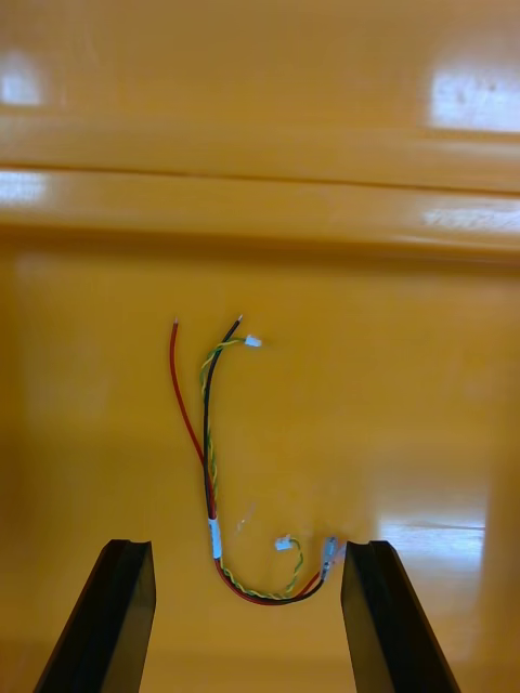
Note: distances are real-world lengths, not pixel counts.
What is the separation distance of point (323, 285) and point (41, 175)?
0.115m

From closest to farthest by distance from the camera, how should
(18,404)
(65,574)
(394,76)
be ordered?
(394,76) < (18,404) < (65,574)

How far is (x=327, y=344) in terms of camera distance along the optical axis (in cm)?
19.4

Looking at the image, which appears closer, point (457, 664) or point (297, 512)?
point (297, 512)

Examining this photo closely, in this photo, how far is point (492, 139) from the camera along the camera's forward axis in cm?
17.1

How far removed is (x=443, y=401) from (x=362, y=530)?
0.258 feet

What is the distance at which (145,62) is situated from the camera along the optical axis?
16.6 centimetres

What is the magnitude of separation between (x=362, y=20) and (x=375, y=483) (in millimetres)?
201

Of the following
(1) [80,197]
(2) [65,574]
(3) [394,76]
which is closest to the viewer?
(1) [80,197]

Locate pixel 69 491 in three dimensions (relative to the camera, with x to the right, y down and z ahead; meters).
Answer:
(-0.091, 0.073, 0.215)

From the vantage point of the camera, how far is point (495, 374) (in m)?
0.197

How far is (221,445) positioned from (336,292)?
0.090m

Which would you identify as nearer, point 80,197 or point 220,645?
point 80,197

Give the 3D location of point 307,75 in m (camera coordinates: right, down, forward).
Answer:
(0.022, -0.106, 0.166)

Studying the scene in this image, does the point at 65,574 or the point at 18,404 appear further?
the point at 65,574

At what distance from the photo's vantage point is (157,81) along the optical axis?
0.167 metres

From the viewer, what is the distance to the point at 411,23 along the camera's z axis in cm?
16.1

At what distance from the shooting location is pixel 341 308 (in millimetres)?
190

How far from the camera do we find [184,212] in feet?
0.389

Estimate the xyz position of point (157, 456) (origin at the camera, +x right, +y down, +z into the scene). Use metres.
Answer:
(-0.046, 0.054, 0.209)

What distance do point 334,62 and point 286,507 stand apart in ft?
0.654

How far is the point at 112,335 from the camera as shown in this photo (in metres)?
0.194

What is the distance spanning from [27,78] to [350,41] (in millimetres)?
127
